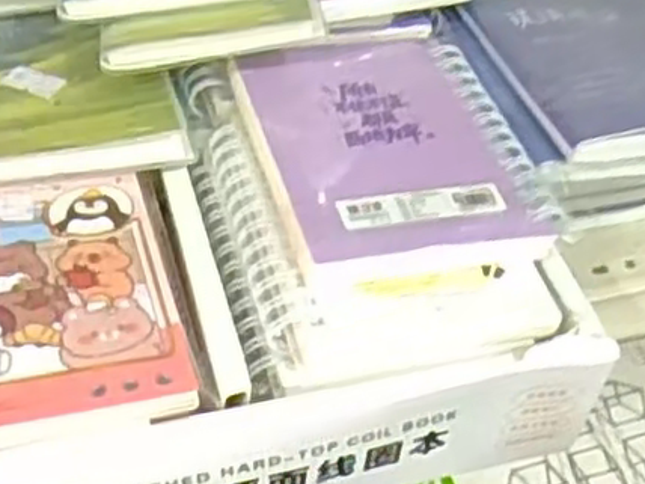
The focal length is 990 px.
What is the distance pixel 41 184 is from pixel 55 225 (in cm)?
2.0

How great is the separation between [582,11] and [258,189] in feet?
0.553

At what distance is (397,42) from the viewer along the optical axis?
39.1 cm

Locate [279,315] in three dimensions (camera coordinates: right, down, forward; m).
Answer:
(-0.013, 0.023, 0.303)

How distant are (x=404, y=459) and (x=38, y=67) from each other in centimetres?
19.3

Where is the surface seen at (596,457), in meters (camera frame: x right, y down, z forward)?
(0.156, 0.123, 0.556)

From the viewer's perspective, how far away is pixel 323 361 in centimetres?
29.6

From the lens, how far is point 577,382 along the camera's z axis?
31.1 centimetres

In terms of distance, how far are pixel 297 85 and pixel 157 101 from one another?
51mm

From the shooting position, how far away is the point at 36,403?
0.274m

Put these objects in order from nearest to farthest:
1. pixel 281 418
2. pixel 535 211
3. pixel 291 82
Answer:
pixel 281 418
pixel 535 211
pixel 291 82

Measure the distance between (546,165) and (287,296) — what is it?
4.27 inches

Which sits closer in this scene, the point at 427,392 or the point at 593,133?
the point at 427,392

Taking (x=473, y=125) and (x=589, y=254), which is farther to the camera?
(x=589, y=254)

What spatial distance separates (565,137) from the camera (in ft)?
1.151

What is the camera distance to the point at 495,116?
364mm

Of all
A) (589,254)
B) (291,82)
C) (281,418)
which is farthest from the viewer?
(589,254)

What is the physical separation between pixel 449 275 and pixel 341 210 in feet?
0.132

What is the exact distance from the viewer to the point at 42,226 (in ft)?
1.060

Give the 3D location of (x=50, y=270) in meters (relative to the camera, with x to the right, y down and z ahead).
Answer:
(-0.084, 0.009, 0.310)

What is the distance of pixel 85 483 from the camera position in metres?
0.279

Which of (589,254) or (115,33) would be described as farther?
(589,254)

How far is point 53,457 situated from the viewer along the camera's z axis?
275 mm
